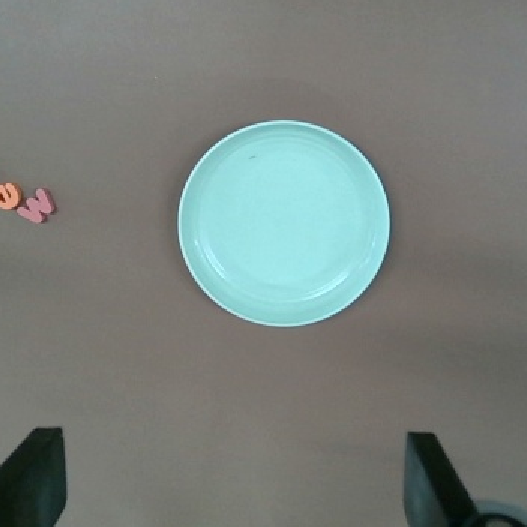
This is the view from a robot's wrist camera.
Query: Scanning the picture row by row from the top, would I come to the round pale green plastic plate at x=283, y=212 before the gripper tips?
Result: yes
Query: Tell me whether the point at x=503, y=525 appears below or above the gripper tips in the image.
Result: below
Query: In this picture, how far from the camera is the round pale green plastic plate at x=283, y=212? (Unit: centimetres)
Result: 56.3
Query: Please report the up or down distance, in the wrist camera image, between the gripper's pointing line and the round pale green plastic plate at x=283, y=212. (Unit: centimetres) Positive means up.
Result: 3.4
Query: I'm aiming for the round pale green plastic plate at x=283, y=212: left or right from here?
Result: right
